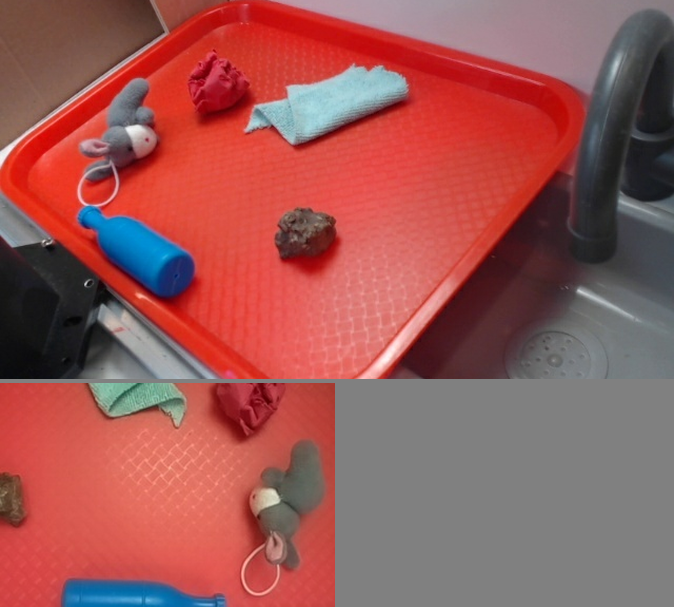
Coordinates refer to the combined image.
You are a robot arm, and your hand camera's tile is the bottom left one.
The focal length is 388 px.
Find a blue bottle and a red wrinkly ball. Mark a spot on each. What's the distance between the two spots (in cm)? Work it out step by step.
Blue bottle: pixel (141, 602), depth: about 25.9 cm
Red wrinkly ball: pixel (251, 395), depth: about 27.0 cm
Offset across the image: about 16.3 cm
Depth offset = 27.0 - 25.9 = 1.1 cm
Distance = sqrt(offset across the image^2 + depth offset^2) = sqrt(16.3^2 + 1.1^2) = 16.3 cm
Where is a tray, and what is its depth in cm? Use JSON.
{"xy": [145, 453], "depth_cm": 29.5}
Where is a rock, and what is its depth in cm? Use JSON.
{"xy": [3, 499], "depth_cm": 26.0}
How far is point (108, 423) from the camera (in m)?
0.297
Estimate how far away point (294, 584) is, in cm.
28.8
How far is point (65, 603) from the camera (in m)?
0.257
